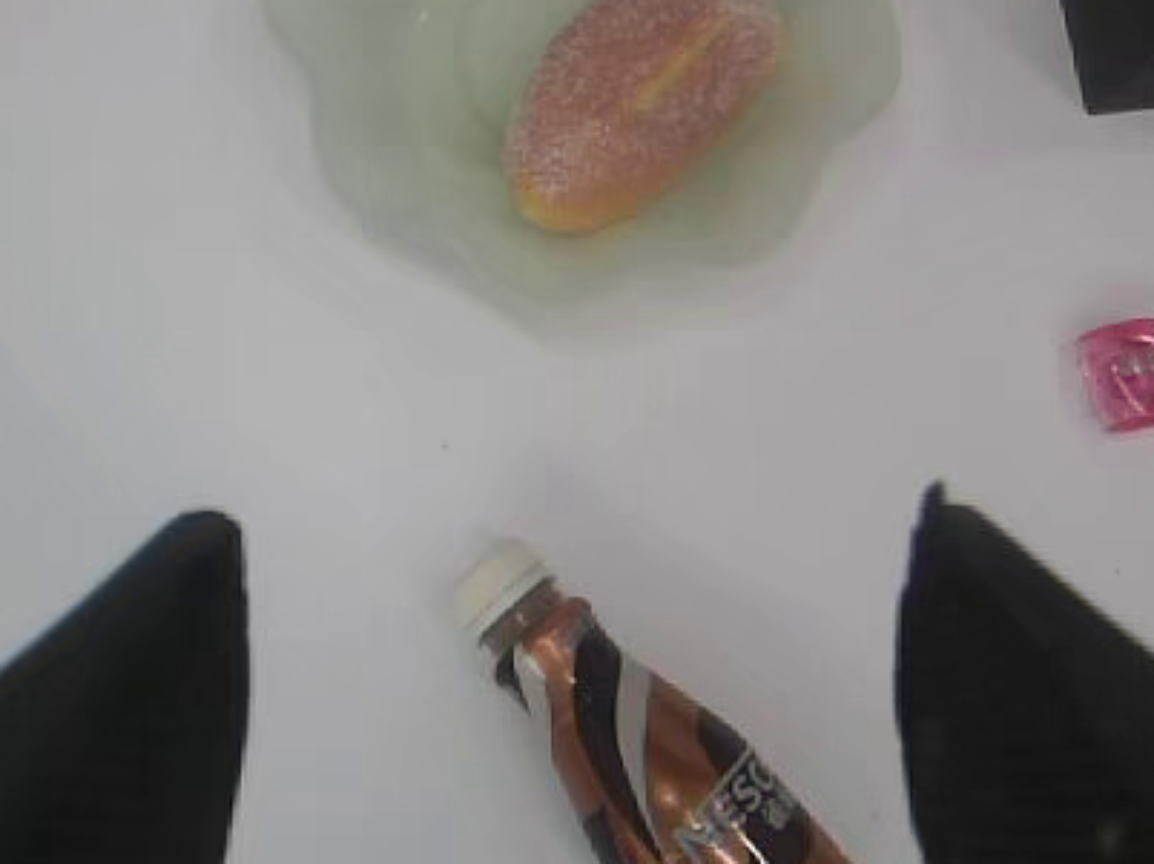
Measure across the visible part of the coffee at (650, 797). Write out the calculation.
Actual size ≈ 5.3 cm
Opposite edges: (593, 848), (729, 729)
Apparent size = sqrt((729 - 593)^2 + (848 - 729)^2) = 181 px
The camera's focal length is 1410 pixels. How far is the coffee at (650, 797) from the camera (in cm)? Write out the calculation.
Depth = focal length * actual size / apparent size = 1410 * 5.3 / 181 = 41.3 cm
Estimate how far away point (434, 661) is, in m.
0.47
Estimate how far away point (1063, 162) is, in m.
0.53
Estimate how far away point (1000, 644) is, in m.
0.10
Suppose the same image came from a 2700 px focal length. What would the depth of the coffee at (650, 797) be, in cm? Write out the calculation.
Depth = focal length * actual size / apparent size = 2700 * 5.3 / 181 = 79.1 cm
